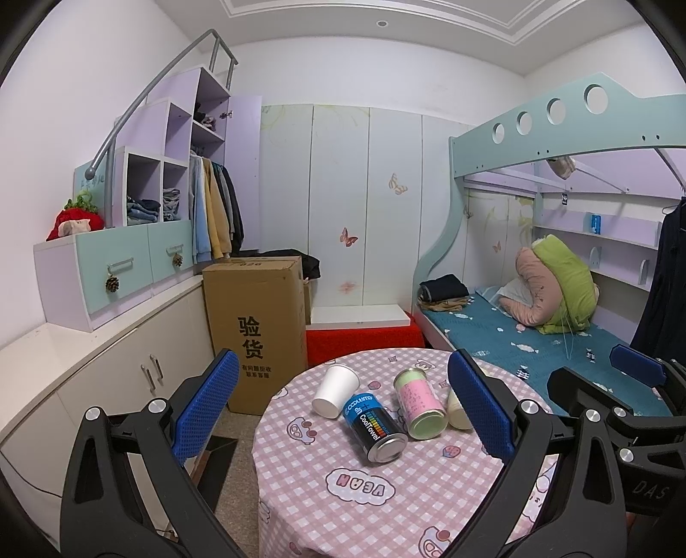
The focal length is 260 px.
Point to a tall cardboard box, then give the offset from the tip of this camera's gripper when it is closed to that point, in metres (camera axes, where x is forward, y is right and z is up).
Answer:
(257, 331), offset (1.033, -0.403, -0.220)

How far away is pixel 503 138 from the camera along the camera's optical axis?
1.080 metres

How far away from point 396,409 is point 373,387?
0.086 m

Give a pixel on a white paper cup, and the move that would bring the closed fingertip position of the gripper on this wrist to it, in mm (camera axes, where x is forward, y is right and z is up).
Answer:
[335, 391], offset (302, -15, -167)

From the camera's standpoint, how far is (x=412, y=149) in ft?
5.619

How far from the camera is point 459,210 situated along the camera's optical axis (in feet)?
5.922

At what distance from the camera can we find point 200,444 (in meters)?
0.068

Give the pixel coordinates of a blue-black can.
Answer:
(375, 429)

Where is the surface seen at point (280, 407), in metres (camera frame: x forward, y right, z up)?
(0.451, -0.122, -0.251)

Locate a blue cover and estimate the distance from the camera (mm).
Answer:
[536,344], 1134 mm

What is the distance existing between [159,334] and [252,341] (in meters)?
0.487

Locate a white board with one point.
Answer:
[359, 315]

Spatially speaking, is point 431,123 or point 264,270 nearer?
point 264,270

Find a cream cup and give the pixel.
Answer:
(458,412)

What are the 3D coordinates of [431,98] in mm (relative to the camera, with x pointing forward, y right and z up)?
(1637, 689, 1385)

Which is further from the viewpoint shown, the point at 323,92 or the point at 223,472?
the point at 323,92

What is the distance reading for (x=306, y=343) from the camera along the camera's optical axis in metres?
1.440

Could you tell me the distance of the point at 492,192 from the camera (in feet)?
5.907

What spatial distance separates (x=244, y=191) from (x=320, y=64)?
115.5 cm

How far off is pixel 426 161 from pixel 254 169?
4.008 feet

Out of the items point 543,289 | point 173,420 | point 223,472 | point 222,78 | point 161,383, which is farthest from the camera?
point 222,78

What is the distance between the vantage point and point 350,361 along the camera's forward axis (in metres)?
0.628

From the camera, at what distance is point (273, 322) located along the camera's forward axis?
1161 mm
